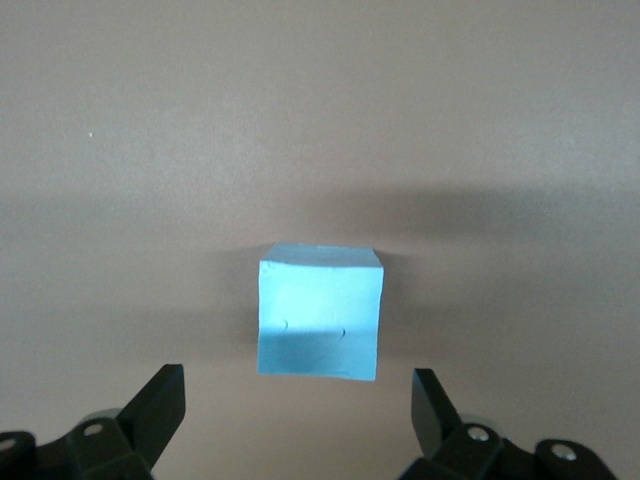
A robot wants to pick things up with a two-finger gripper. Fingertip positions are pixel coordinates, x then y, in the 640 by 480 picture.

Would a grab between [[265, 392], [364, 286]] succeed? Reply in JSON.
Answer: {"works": false, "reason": "finger_hits_object"}

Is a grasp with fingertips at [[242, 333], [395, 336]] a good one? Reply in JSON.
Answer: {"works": true}

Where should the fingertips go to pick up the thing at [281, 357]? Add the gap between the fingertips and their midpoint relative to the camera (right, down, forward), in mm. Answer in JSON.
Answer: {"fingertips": [[247, 299], [392, 308]], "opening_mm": 80, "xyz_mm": [-2, 33, 216]}

